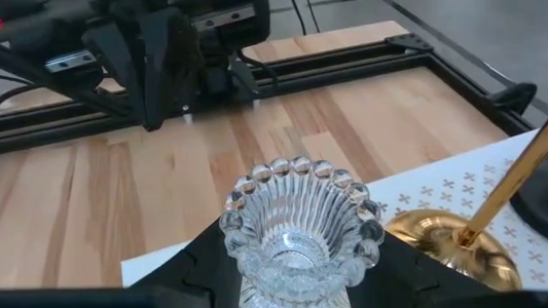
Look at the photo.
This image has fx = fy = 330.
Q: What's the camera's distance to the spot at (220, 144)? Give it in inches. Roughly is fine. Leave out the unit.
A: 18
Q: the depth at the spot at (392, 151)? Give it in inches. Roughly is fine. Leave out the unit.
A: 18
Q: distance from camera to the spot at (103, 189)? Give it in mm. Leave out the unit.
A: 410
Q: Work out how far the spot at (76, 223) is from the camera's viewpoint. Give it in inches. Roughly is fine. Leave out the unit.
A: 15
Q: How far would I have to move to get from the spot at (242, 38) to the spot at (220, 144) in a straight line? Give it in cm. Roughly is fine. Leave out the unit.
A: 23
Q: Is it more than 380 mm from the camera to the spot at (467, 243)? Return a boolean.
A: False
